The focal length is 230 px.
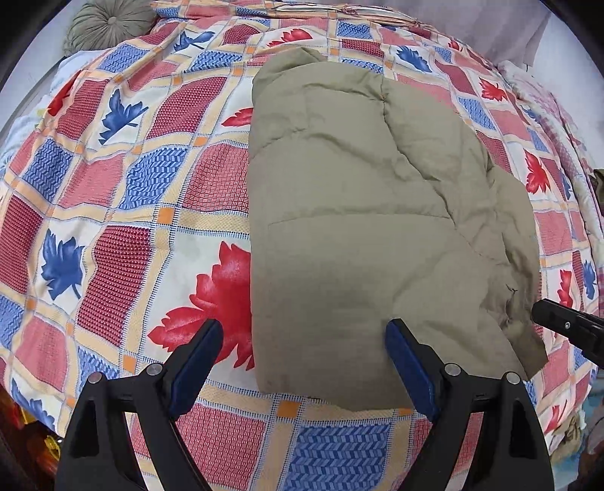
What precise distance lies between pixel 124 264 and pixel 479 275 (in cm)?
33.9

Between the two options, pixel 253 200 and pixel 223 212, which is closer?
pixel 253 200

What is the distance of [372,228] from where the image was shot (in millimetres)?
130

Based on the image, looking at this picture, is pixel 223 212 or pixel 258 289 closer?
pixel 258 289

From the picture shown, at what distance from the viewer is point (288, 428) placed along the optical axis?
0.178 meters

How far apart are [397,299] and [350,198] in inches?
2.57

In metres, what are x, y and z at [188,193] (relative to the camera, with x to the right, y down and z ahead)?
(-0.129, -0.073, 0.231)

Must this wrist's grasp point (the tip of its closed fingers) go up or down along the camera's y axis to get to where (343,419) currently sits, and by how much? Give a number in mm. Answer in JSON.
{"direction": "down", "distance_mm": 120}

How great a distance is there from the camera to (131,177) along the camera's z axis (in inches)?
9.55

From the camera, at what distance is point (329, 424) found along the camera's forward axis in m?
0.181

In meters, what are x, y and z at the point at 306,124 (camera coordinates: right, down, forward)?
(0.002, -0.100, 0.153)

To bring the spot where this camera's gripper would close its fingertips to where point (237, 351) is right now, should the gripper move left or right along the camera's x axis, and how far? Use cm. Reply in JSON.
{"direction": "left", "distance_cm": 6.2}

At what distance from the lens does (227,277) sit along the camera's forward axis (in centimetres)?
22.1

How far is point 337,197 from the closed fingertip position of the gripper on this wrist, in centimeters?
7.5

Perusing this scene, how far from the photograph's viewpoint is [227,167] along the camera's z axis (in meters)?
0.252

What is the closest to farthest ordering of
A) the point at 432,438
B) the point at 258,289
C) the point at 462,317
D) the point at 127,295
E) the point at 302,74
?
the point at 432,438, the point at 462,317, the point at 258,289, the point at 302,74, the point at 127,295

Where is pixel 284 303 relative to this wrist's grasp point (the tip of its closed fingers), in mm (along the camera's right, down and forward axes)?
(-11, -9, 2)

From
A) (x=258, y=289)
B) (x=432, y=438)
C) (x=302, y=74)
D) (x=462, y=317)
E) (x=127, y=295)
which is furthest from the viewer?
(x=127, y=295)

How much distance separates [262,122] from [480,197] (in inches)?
7.79

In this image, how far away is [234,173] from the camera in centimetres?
24.9

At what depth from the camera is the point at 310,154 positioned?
0.146 m

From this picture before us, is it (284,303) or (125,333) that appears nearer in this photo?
(284,303)

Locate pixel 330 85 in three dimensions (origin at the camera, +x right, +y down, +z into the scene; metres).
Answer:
(0.023, -0.152, 0.164)

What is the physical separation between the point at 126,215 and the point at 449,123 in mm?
362

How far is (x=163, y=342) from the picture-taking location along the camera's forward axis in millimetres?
192

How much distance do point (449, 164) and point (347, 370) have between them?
166 millimetres

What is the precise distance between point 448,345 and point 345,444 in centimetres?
15.5
